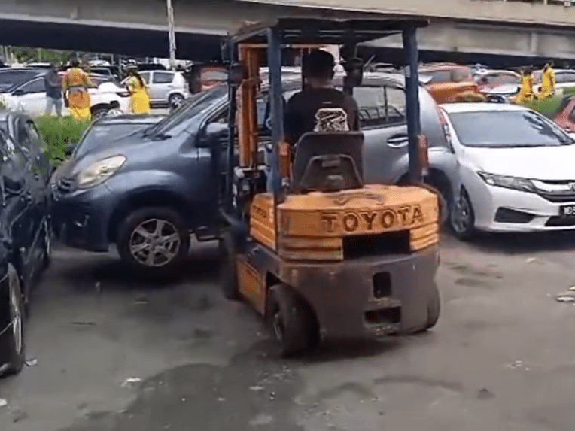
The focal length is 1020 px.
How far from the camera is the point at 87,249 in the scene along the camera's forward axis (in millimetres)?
9119

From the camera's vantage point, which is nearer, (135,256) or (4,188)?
(4,188)

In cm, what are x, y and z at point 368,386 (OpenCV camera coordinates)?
(51, 107, 639)

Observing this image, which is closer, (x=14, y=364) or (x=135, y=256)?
(x=14, y=364)

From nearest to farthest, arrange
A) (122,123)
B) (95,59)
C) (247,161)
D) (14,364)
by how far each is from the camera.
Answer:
1. (14,364)
2. (247,161)
3. (122,123)
4. (95,59)

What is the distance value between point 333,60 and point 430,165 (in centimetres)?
321

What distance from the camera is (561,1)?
3865cm

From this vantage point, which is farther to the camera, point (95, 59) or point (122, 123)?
point (95, 59)

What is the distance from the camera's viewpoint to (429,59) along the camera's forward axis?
4200cm

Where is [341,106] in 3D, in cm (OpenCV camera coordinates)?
(38, -77, 720)

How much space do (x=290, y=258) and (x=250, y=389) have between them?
884mm

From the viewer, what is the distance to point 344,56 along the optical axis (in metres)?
7.85

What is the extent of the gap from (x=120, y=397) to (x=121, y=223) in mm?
2898

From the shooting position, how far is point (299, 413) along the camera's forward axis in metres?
5.98

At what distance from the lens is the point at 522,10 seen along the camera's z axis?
124 ft

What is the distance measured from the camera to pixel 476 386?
6339 millimetres

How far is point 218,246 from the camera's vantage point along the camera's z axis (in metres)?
9.66

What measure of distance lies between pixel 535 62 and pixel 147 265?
34.0 metres

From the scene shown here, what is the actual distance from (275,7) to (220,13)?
1882 millimetres

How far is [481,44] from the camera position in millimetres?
37963

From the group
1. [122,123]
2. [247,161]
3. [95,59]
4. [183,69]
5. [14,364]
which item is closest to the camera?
[14,364]

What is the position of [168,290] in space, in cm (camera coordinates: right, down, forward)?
(-105, 67, 904)

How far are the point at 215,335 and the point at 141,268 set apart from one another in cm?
165
